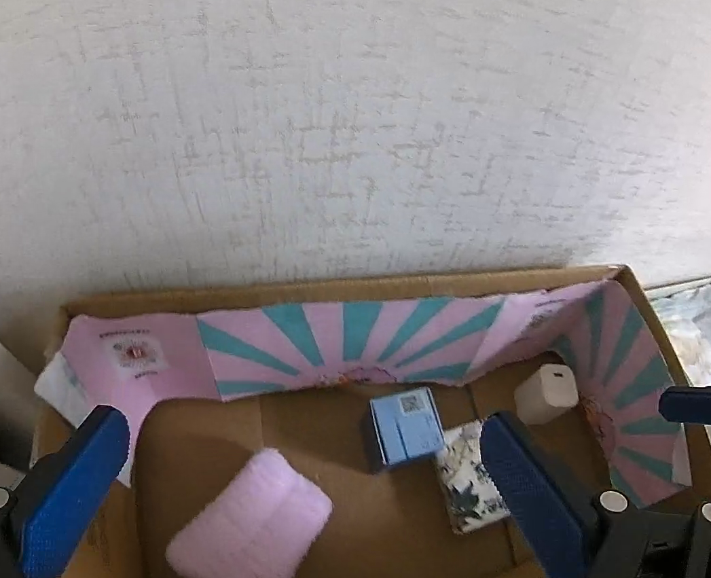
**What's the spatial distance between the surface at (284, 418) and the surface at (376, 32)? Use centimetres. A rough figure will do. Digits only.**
22

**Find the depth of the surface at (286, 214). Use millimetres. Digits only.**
182

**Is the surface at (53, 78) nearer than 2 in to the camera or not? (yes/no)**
no

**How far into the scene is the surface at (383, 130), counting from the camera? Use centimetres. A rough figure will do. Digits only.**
16

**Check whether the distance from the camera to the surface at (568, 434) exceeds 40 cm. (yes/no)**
no

